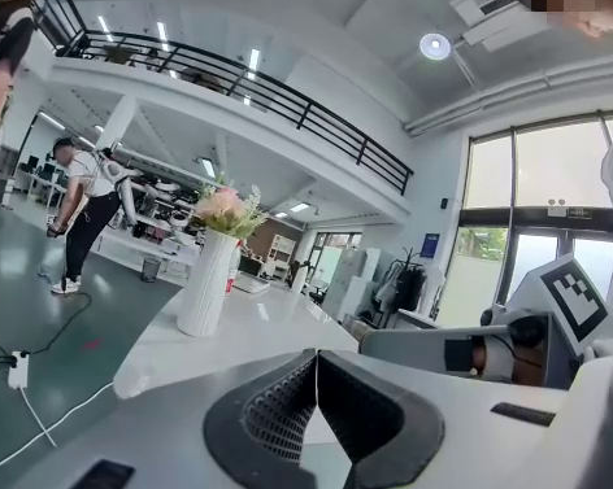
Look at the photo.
**Could you estimate how far pixel (464,184) is from the camera? Measure in meters. A rough figure will do. Digits only.**
3.0

**What distance separates pixel (317,97) from pixel (412,314)? Measure in meters. A rough figure will do. Digits only.**
4.1

**Distance between pixel (257,118) and pixel (286,152) please
Measure in meters. A rough figure will do. Digits only.**
0.7

**How far is pixel (412,314) from where the picture was taken? Measure in meters. A rough figure will do. Digits only.**
2.4

**Find the real distance, not the image one, between pixel (481,215) and pixel (464,184). Measure in meters. A rough figure will do. Digits only.**
0.8

